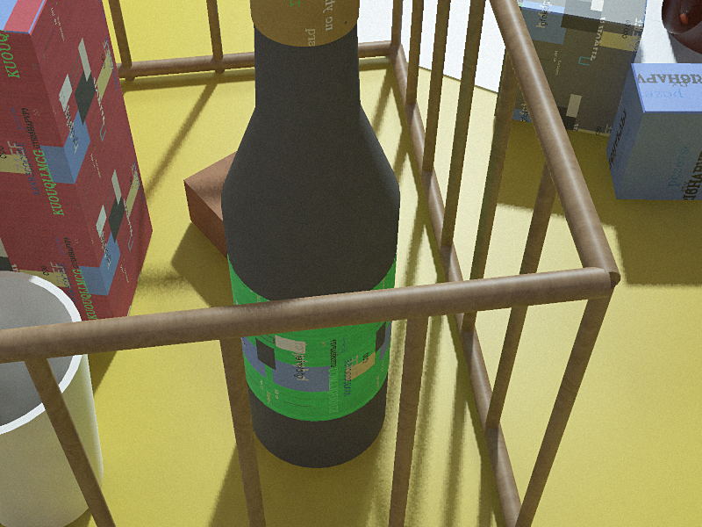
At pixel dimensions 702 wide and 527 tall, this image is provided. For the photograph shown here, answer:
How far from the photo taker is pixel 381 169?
1.072 feet

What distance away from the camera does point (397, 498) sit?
0.360 m

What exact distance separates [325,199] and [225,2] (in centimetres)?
35.0

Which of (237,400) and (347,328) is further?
(347,328)

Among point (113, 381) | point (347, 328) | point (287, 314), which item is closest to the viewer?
point (287, 314)

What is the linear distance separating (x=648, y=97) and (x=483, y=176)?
95mm

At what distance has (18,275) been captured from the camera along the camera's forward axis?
0.375 meters

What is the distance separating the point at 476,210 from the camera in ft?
1.724

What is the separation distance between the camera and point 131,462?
436mm

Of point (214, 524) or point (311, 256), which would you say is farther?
point (214, 524)

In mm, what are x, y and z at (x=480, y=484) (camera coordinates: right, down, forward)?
(54, 92, 431)

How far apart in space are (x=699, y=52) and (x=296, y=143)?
38.0 cm

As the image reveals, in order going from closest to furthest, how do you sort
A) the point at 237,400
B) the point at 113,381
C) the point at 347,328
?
1. the point at 237,400
2. the point at 347,328
3. the point at 113,381

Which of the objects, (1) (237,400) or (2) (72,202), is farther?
(2) (72,202)

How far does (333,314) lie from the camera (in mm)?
266

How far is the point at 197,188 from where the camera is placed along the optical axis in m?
0.492

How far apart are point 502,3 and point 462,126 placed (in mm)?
94

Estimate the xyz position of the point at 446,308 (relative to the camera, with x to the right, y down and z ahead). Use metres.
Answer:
(0.025, 0.012, 0.270)

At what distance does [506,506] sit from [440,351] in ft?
0.276

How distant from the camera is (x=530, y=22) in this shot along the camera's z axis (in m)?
0.512

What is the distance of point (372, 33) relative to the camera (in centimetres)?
60.9

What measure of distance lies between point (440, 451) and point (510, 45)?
0.609 ft

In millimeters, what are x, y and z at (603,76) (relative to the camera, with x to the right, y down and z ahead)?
(129, -95, 526)
